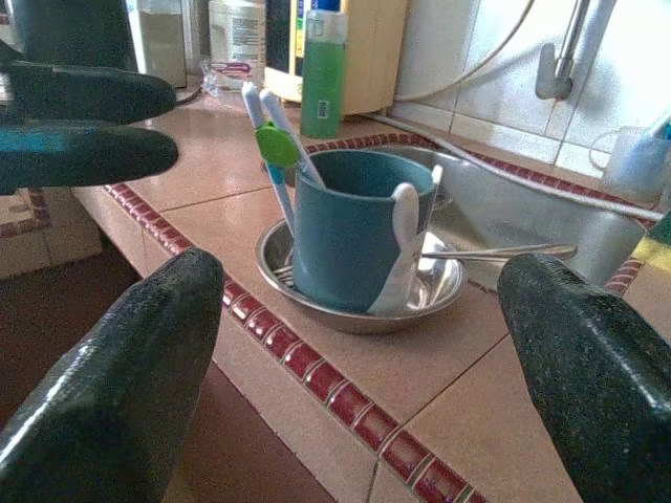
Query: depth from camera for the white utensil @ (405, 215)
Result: 0.207 m
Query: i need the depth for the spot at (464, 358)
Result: 0.248 m
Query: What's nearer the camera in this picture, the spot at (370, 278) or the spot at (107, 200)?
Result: the spot at (370, 278)
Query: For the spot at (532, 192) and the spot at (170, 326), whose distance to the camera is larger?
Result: the spot at (532, 192)
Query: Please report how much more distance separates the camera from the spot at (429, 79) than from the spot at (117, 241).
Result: 0.311 m
